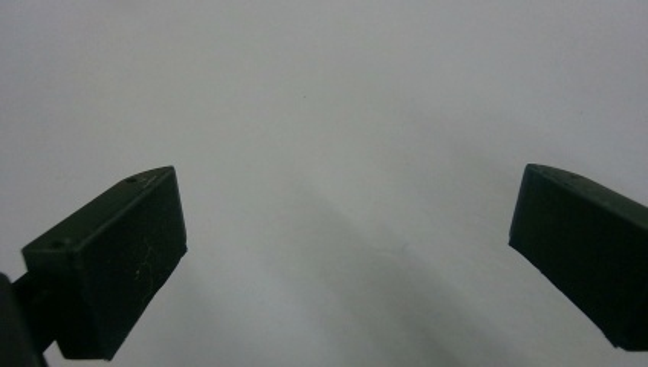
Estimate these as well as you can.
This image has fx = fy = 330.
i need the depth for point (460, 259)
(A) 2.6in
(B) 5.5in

B

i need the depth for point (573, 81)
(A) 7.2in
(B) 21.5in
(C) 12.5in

A

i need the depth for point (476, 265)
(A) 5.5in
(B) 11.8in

A

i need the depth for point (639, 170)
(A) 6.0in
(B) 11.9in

A

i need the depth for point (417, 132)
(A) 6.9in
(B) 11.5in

A

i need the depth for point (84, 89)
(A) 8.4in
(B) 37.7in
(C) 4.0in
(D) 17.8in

A

